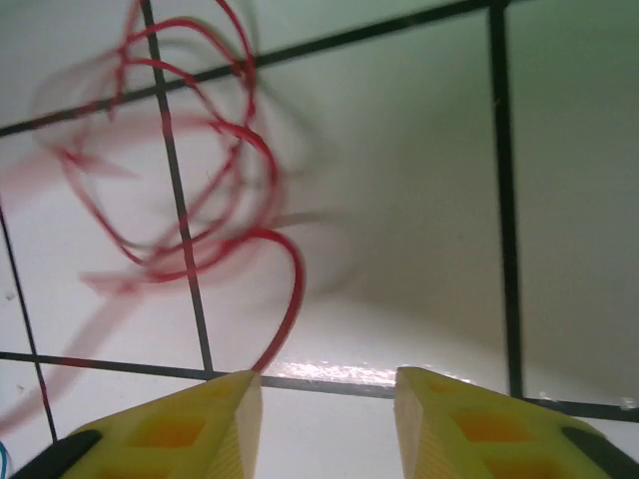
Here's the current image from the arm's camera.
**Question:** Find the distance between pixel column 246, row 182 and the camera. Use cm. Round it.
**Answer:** around 12 centimetres

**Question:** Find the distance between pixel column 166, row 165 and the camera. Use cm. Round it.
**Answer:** around 13 centimetres

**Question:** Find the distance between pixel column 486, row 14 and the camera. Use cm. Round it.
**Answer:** around 9 centimetres

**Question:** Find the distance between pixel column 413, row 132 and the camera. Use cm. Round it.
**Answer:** around 10 centimetres

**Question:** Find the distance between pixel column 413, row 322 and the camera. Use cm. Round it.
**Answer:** around 11 centimetres

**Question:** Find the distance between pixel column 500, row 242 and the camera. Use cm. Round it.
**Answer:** around 10 centimetres

